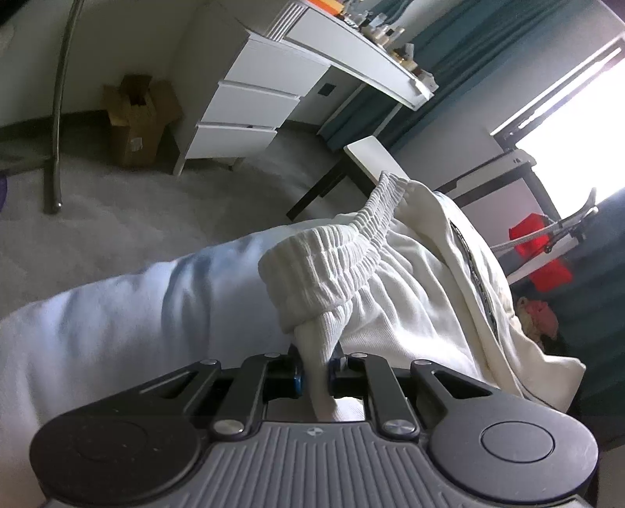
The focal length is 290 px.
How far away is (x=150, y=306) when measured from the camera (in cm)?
15.9

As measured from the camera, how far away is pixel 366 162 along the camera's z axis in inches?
40.87

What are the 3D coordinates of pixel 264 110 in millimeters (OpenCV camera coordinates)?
(-187, -567, 908)

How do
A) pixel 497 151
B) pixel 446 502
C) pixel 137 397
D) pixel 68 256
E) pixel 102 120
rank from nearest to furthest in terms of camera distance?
pixel 446 502, pixel 137 397, pixel 68 256, pixel 102 120, pixel 497 151

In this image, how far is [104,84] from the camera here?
691 mm

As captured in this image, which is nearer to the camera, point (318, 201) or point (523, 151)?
point (523, 151)

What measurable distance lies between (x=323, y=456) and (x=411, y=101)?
170.0cm

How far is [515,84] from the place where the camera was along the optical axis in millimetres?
1193

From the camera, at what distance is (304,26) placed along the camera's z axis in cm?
63.1

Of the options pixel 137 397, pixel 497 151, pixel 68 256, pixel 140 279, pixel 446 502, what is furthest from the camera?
pixel 497 151

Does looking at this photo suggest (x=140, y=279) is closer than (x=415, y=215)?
Yes

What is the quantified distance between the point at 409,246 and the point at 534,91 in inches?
71.54

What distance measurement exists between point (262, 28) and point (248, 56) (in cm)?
9.7

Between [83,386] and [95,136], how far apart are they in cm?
115.9

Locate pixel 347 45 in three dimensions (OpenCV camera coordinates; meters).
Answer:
(0.105, -0.782, 0.784)

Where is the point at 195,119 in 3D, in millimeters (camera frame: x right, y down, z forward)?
(-399, -494, 800)

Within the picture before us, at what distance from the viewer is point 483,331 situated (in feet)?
1.175

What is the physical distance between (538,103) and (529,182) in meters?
0.546

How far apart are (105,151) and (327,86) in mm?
1286

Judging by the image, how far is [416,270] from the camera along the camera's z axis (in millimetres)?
317

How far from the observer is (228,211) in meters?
1.062

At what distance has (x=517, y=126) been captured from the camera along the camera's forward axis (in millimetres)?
1325

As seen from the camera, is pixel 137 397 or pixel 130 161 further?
pixel 130 161
